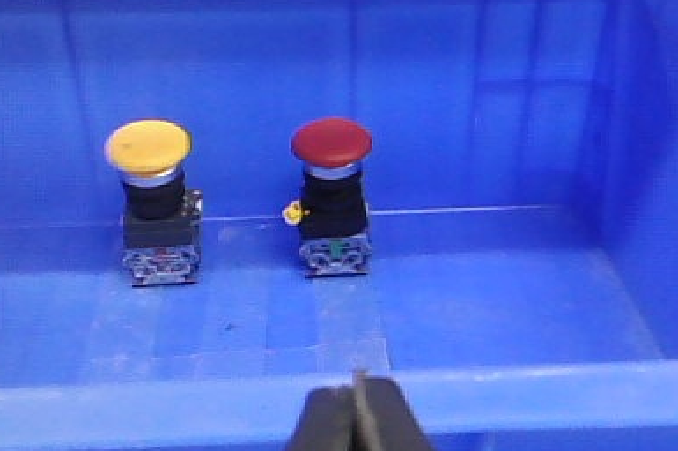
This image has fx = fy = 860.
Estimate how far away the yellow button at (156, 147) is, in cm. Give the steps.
True size ≈ 3.7 cm
Endpoints: (106, 147), (191, 147)
Size in the image = 191 - 106 = 85 px
Depth = focal length * true size / size in the image = 860 * 3.7 / 85 = 37.4 cm
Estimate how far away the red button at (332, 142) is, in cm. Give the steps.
True size ≈ 3.6 cm
Endpoints: (291, 142), (370, 142)
Size in the image = 370 - 291 = 79 px
Depth = focal length * true size / size in the image = 860 * 3.6 / 79 = 39.2 cm
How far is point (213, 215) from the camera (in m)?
0.46
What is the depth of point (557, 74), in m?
0.43
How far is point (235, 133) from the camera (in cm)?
43.9
